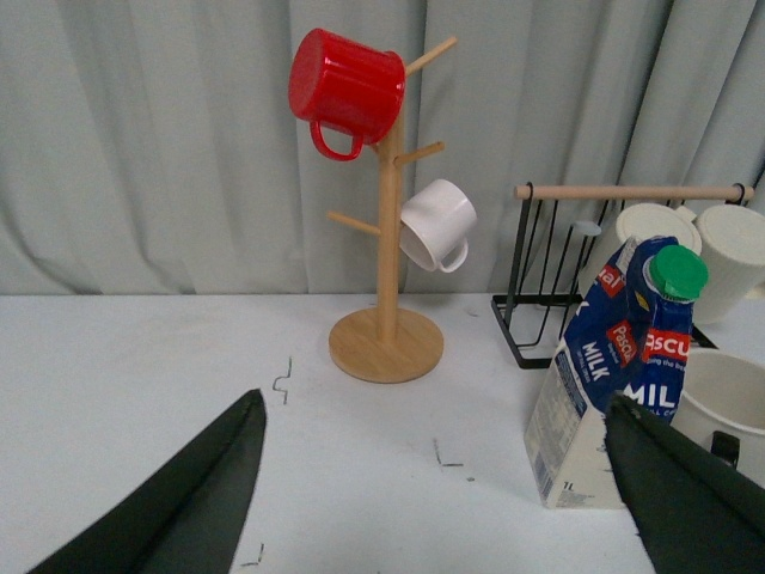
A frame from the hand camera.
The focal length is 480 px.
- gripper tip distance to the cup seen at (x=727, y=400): 42.1 cm
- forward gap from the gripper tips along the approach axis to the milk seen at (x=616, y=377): 15.6 cm
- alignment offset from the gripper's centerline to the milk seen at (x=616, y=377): Right: 13.9 cm, down: 12.6 cm
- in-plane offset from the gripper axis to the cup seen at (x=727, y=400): Right: 28.6 cm, down: 21.0 cm
